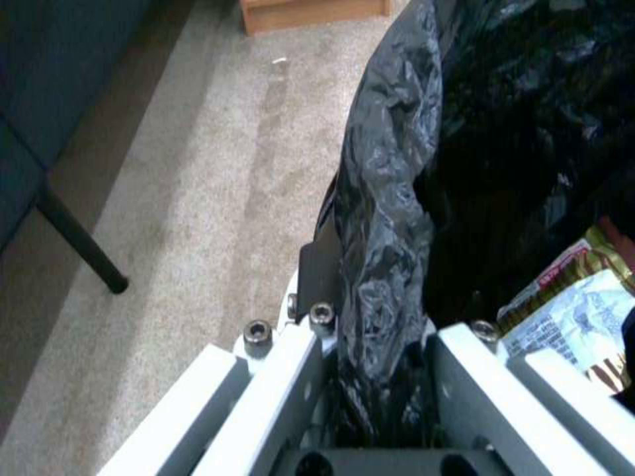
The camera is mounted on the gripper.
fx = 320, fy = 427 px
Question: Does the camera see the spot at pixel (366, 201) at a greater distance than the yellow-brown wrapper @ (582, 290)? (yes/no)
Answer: No.

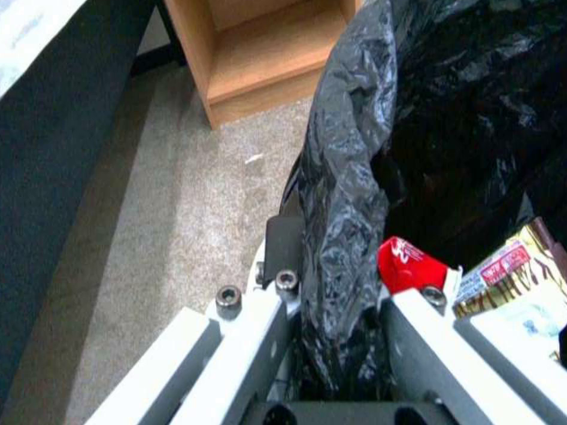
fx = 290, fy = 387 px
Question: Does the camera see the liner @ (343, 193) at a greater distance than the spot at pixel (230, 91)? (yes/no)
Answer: No.

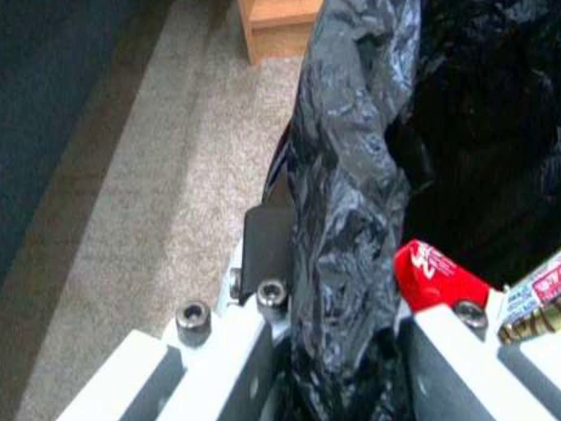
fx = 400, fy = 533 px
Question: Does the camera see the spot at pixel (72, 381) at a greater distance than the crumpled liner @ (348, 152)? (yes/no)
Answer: Yes.

